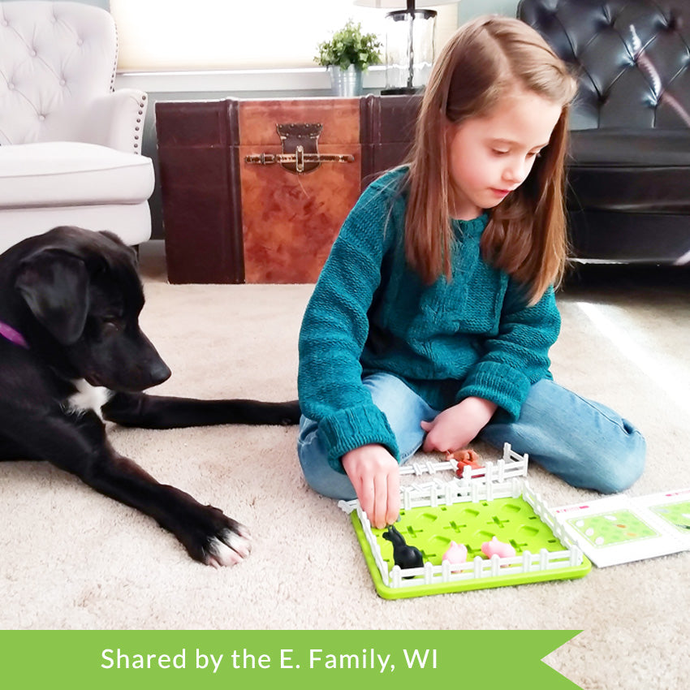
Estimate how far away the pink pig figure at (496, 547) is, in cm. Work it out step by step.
Edge pixels: (481, 550), (514, 549)
Physical size ≈ 3.9 cm
Size in pixels = √((514 − 481)² + (550 − 549)²) = 33 px
Focal length ≈ 730 px
Distance from the camera = focal length × physical size / size in pixels = 730 × 3.9 / 33 = 86.3 cm
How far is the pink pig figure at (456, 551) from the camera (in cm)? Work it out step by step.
Edge pixels: (442, 556), (467, 556)
Physical size ≈ 2.9 cm
Size in pixels = 467 − 442 = 25 px
Distance from the camera = focal length × physical size / size in pixels = 730 × 2.9 / 25 = 84.7 cm
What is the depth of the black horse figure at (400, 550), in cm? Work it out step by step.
Edge pixels: (384, 532), (420, 567)
Physical size ≈ 5.9 cm
Size in pixels = √((420 − 384)² + (567 − 532)²) = 50 px
Distance from the camera = focal length × physical size / size in pixels = 730 × 5.9 / 50 = 86.1 cm
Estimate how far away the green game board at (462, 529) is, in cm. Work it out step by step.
Edge pixels: (369, 572), (586, 556)
Physical size ≈ 26.6 cm
Size in pixels = √((586 − 369)² + (572 − 556)²) = 218 px
Distance from the camera = focal length × physical size / size in pixels = 730 × 26.6 / 218 = 89.1 cm
